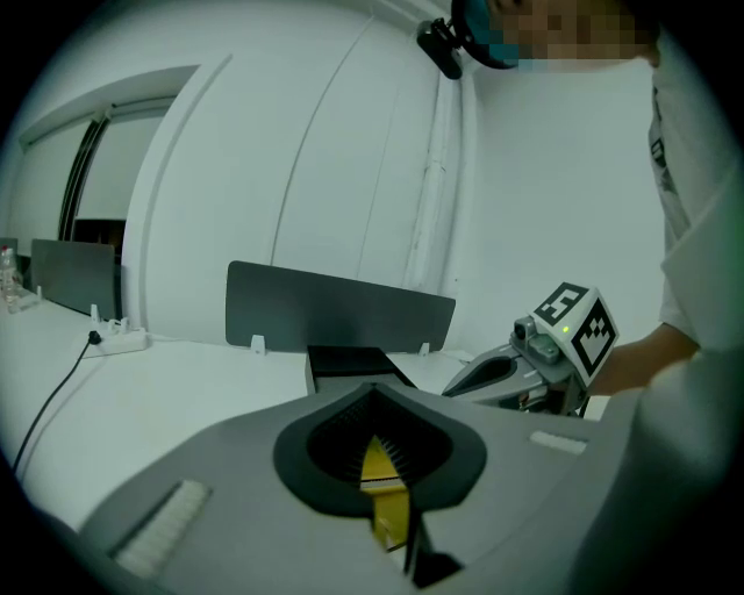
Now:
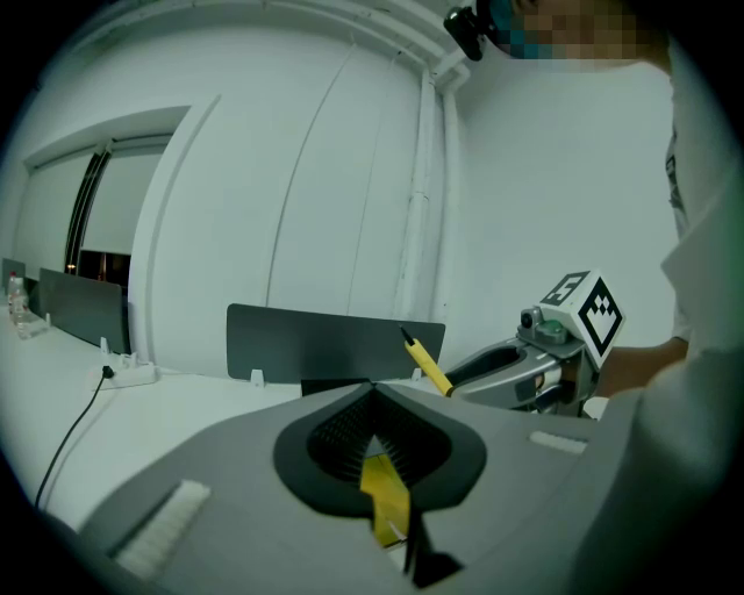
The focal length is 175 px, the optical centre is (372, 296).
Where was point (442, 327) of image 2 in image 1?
[452, 302]
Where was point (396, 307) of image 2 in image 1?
[408, 275]
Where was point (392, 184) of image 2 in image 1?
[407, 152]
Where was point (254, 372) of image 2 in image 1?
[254, 338]
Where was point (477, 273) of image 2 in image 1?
[488, 251]
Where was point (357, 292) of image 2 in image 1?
[367, 259]
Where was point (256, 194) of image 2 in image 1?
[264, 151]
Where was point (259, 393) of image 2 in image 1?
[260, 361]
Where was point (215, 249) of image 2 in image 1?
[218, 207]
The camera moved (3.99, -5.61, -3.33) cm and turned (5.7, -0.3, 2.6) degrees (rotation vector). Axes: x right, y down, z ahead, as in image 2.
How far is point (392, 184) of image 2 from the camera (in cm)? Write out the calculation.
Same point in image 1: (407, 152)
Lens distortion: too large to triangulate
Estimated depth ≈ 72.5 cm
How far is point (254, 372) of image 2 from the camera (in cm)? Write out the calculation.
Same point in image 1: (254, 338)
Lens distortion: too large to triangulate
Estimated depth ≈ 44.6 cm
